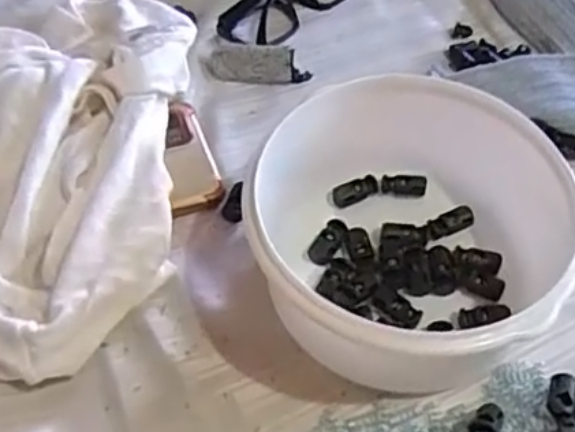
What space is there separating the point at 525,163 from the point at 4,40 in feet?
1.064

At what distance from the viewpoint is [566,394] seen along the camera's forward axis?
372 mm

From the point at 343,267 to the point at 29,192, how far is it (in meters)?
0.169

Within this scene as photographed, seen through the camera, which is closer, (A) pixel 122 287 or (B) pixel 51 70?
(A) pixel 122 287

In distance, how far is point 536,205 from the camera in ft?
1.367

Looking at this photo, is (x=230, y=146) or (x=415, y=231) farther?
(x=230, y=146)

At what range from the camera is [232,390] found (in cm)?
39.4

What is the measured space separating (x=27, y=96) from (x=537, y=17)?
1.211 ft

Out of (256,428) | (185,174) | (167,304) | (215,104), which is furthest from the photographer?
(215,104)

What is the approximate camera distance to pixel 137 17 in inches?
20.62

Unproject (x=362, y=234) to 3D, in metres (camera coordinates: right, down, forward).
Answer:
(0.043, 0.010, 0.439)

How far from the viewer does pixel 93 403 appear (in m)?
0.394

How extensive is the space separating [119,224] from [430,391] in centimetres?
17.8

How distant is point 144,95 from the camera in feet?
1.498

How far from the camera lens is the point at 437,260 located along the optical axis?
0.427 m

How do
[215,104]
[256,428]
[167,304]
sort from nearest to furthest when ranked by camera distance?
[256,428] → [167,304] → [215,104]

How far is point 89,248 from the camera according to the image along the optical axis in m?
0.399

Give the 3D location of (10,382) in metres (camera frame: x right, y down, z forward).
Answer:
(-0.129, 0.077, 0.391)

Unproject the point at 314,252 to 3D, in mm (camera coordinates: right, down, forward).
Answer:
(15, 20, 435)

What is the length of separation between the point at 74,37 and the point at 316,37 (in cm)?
16.8

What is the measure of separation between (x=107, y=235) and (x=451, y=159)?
199 millimetres

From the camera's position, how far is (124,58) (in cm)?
46.9
